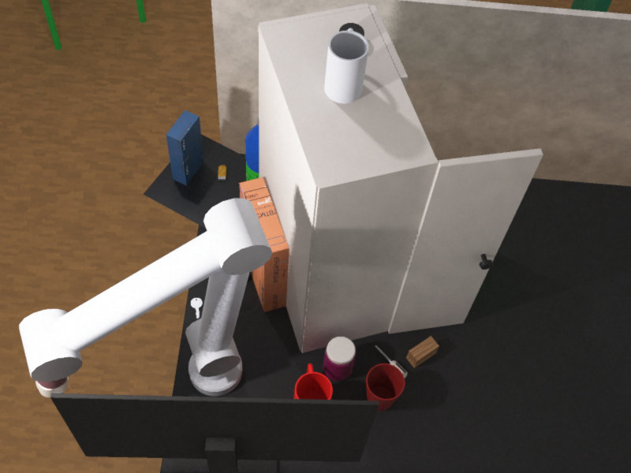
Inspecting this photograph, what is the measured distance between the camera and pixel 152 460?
2813 millimetres

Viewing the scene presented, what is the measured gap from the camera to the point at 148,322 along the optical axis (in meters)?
3.061

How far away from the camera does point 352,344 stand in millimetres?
1926

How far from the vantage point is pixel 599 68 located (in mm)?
2275

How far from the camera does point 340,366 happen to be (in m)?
1.919

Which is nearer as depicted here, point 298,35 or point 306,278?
point 298,35

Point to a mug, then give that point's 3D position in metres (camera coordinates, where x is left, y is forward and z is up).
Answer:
(345, 72), at (-0.051, 1.456, 0.276)

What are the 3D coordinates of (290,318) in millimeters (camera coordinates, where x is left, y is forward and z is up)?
(59, 2059, -194)

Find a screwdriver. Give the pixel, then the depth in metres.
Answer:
[393, 362], 2.007 metres

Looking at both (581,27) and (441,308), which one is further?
(581,27)

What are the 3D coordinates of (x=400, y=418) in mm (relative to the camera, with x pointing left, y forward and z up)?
(-192, 1960, -411)

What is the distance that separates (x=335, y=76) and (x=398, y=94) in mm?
136

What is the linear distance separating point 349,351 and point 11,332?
1.577m

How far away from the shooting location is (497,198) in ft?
5.233

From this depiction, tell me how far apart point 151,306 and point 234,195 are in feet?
2.462

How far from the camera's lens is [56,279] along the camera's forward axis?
10.256ft

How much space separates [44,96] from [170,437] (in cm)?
228.7

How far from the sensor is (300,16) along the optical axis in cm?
162.6

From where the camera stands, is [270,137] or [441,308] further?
[441,308]
